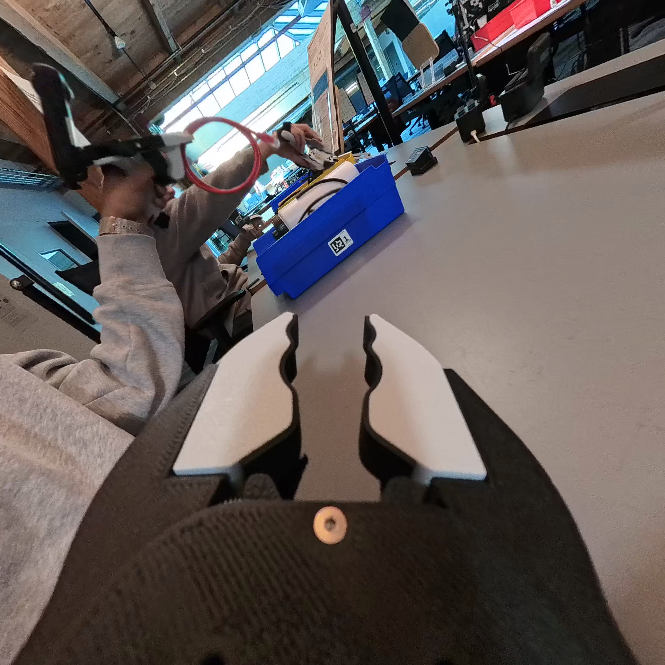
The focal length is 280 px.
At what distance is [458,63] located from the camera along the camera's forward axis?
201.0 cm

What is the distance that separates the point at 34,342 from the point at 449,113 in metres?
5.198

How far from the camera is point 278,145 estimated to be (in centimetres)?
68.3

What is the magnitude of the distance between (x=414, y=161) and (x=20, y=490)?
76.8 cm

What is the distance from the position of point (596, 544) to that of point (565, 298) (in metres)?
0.153

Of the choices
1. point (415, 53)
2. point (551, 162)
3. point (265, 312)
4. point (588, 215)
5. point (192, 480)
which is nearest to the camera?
point (192, 480)

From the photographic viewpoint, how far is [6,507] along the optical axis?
0.673 feet

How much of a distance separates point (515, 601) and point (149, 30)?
649.9 centimetres

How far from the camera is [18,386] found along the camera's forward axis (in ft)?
0.875

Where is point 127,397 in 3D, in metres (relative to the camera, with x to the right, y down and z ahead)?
(-0.255, 0.080, 0.346)

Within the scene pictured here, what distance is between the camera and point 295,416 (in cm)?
7.6

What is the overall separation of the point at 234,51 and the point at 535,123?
6543mm

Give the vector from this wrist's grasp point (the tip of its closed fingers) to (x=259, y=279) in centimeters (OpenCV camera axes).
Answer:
(-20.6, -14.2, 64.1)

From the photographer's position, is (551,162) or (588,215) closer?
(588,215)

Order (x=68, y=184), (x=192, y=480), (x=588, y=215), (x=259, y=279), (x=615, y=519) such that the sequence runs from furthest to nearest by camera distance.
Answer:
(x=259, y=279) > (x=68, y=184) > (x=588, y=215) > (x=615, y=519) > (x=192, y=480)

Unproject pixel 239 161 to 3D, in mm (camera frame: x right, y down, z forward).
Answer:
(-190, -348, 568)

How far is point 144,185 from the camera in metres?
0.407

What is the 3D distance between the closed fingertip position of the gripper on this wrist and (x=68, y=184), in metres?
0.474

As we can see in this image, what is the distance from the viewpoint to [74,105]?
13.538 ft

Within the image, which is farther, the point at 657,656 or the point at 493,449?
the point at 657,656

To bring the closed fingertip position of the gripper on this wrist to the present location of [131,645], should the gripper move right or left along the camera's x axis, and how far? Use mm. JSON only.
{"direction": "left", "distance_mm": 27}

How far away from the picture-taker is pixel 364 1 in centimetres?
491.8

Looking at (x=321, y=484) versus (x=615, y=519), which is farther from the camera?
(x=321, y=484)

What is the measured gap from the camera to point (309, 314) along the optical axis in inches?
17.32

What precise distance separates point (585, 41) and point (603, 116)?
5.802 ft

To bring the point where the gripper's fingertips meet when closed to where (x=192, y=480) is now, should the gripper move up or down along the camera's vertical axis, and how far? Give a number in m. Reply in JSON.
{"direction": "down", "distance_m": 0.040}

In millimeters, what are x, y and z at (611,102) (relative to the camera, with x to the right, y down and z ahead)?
(365, -301, 365)
